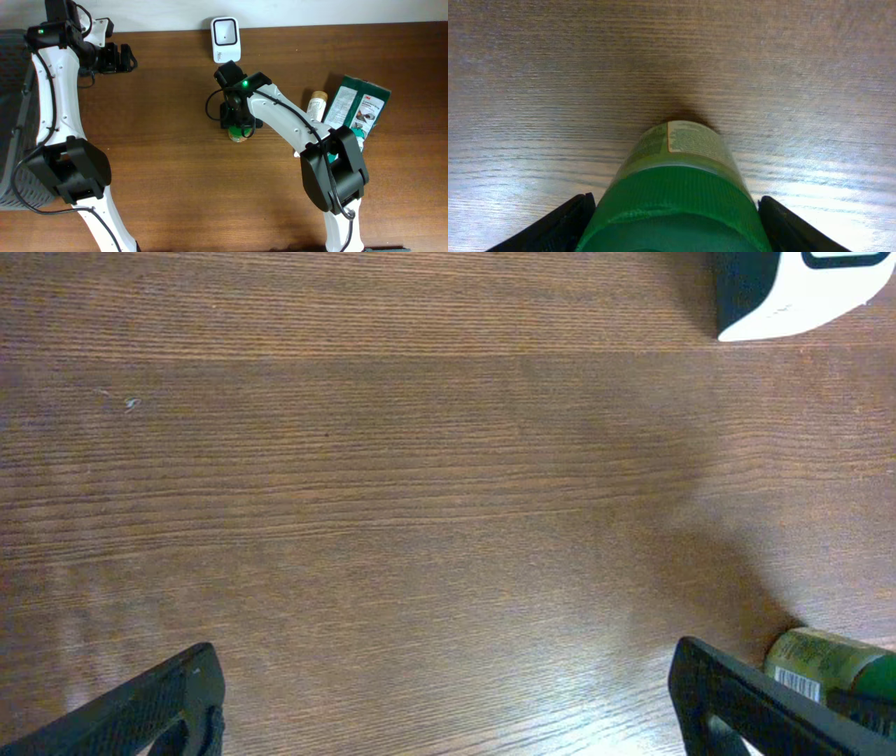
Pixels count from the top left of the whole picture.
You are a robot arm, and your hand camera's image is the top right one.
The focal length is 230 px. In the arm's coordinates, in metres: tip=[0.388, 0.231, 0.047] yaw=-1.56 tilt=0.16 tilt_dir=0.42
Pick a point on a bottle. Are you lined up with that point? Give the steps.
Bottle: at (679, 182)
Going straight down, the gripper lands at: (675, 156)
Gap right in the picture ≈ 0.004 m
Gap up in the picture ≈ 0.020 m (measured in the arm's xy plane; from this camera angle, the point appears below the landing spot)
Picture right, in the arm's axes = (cos(yaw), sin(yaw)) = (cos(-1.56), sin(-1.56)) = (0.011, -1.000)
Picture up, in the arm's axes = (-sin(yaw), cos(yaw)) = (1.000, 0.011)
Move = gap right × picture right + gap up × picture up = 0.004 × (0.011, -1.000) + 0.020 × (1.000, 0.011) = (0.020, -0.004) m
Goal = tip + move = (0.388, 0.231) + (0.020, -0.004) = (0.408, 0.227) m
Distance to move = √(0.020² + (-0.004)²) = 0.02040 m
Lined up (within 0.02 m)? 0.02040 ≥ 0.02, so no
